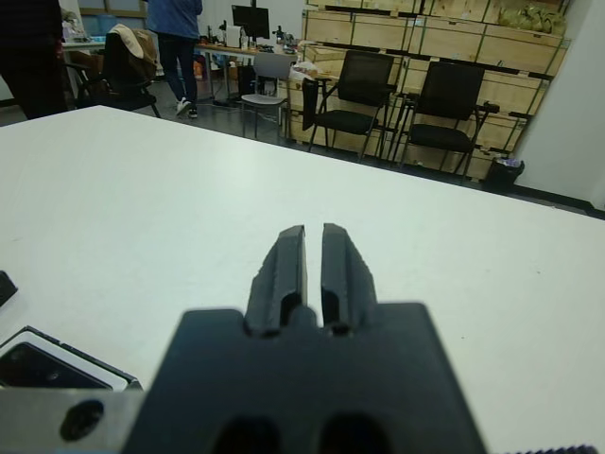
Operator: Please identify which of the spot at pixel <316, 173> and the box seen at <47, 364> is nearest the camera. Reply in plain English.
Robot: The box seen at <47, 364> is closest.
Operator: how far is it the box seen at <47, 364> to the spot at pixel <558, 301>
No need to be exact. Reply in plain English.
Robot: About 47 centimeters apart.
Operator: which one closer to camera, the spot at pixel <446, 96> or the spot at pixel <558, 301>? Reply in plain English.
Robot: The spot at pixel <558, 301> is nearer.
Operator: Need depth of the spot at pixel <544, 318> from the camera. No need to be exact. Reply in plain English.
Robot: About 29 centimeters from the camera.
Operator: How do the spot at pixel <213, 39> and the spot at pixel <58, 385> compare, which is closer to the camera? Reply in plain English.
Robot: That would be the spot at pixel <58, 385>.
Operator: Straight-line distance, the spot at pixel <446, 96> to the spot at pixel <213, 39>? No need to be exact. Reply in plain English.
Robot: The distance is about 312 centimeters.
Operator: What depth does the camera see the spot at pixel <431, 129> at? No need to be exact. Reply in plain English.
Robot: Approximately 219 centimeters.
